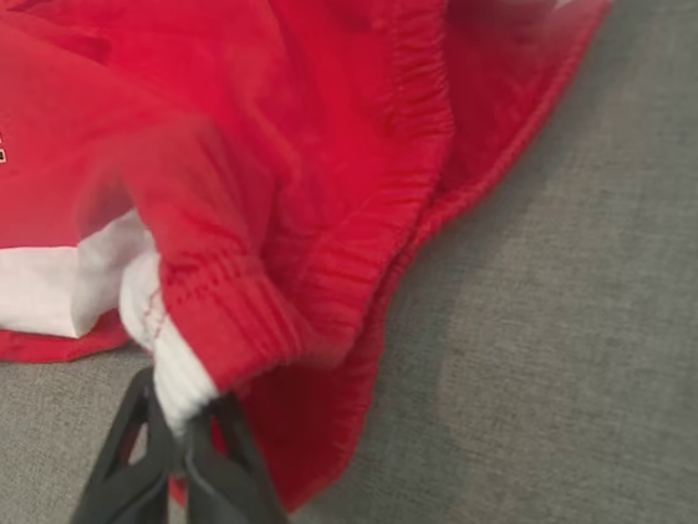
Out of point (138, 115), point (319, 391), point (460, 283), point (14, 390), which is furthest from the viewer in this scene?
point (14, 390)

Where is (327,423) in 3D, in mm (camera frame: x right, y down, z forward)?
(-4, 35, 135)

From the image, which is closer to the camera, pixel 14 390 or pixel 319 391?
pixel 319 391

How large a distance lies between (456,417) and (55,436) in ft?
0.454

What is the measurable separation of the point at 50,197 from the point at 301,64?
89mm

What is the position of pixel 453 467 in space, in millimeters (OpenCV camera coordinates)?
(23, 46, 144)

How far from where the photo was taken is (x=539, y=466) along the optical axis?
13.8 cm

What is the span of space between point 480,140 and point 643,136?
0.112 feet

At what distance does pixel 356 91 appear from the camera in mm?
163

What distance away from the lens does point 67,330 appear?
0.190 m

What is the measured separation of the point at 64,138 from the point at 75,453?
0.108 meters

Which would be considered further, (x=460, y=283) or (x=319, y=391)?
(x=460, y=283)

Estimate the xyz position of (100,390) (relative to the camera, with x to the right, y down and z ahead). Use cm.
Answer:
(-8.3, 4.3, 19.4)

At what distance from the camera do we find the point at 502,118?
0.150 meters

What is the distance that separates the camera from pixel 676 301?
14.1cm

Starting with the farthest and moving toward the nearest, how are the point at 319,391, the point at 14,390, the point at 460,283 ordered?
1. the point at 14,390
2. the point at 460,283
3. the point at 319,391

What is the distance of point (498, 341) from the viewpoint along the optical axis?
0.491 feet

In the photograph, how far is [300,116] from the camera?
0.539 feet

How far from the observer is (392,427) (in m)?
0.152

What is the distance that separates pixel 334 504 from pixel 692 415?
7.4 centimetres

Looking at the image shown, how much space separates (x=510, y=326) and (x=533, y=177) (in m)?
0.036

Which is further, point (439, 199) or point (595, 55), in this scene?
point (595, 55)

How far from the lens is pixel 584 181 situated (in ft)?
0.514
